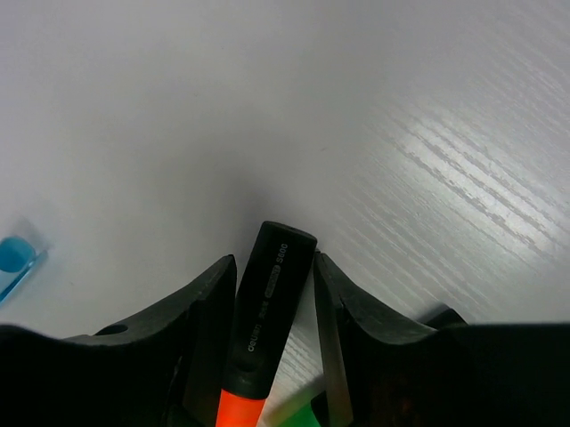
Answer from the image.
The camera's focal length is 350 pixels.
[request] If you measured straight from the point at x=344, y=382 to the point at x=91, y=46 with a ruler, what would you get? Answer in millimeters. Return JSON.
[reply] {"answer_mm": 157}
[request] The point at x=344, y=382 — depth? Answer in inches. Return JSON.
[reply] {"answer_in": 2.7}
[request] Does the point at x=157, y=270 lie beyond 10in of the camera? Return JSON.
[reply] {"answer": false}
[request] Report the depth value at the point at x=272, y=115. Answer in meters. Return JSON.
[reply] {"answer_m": 0.140}
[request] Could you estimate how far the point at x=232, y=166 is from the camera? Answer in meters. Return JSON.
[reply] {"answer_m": 0.145}
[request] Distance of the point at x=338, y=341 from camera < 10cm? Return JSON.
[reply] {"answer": true}
